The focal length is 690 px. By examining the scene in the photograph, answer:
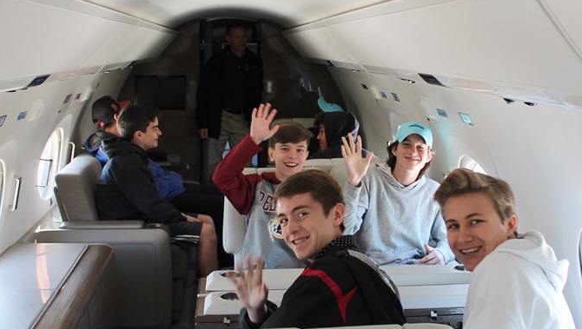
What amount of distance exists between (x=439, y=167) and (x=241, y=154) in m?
2.70

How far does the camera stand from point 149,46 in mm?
7669

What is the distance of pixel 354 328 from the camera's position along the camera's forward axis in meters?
1.81

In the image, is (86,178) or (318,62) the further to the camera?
(318,62)

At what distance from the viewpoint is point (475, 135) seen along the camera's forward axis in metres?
4.94

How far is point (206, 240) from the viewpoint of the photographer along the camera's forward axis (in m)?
5.64

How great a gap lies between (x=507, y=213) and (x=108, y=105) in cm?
439

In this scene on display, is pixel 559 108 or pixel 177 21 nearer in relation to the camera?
pixel 559 108

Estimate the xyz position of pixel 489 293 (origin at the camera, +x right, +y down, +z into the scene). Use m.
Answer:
(0.66, 0.43, 2.26)

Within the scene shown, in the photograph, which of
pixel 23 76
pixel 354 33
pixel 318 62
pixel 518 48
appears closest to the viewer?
pixel 518 48

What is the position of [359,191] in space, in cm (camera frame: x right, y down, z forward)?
(39, 16, 396)

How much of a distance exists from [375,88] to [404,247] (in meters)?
3.45

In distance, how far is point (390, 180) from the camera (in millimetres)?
4352

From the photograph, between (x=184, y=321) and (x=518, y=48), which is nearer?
(x=518, y=48)

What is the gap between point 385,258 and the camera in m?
4.22

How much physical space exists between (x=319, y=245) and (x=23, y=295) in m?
2.16

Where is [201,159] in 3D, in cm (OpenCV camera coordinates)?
(-117, -7, 898)

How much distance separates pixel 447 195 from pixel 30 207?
4.47m

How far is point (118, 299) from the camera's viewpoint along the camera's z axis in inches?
197

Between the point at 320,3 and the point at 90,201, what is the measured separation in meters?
2.30

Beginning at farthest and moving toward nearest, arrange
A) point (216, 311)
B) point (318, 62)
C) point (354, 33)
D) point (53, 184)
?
point (318, 62) > point (53, 184) > point (354, 33) > point (216, 311)

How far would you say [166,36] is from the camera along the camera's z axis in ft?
26.7

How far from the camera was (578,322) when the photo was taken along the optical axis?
4.06 metres
